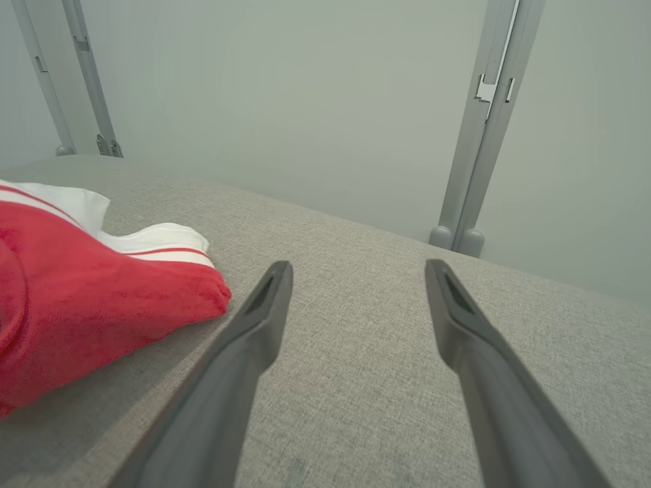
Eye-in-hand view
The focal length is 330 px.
Which has the larger depth value, the surface at (230,276) or the surface at (42,118)? Answer: The surface at (42,118)
quick check: the surface at (485,148) or the surface at (62,319) closer to cam? Answer: The surface at (62,319)
Need depth of the surface at (491,432) from the camera. Answer: Around 59 mm
Say how far the surface at (42,118) is from the surface at (491,432). Answer: Around 1101 mm
Estimate how far from the lens the surface at (376,205) is. Answer: Around 654 mm
I'd like the distance from the camera to the surface at (308,129). Answer: Around 649 mm
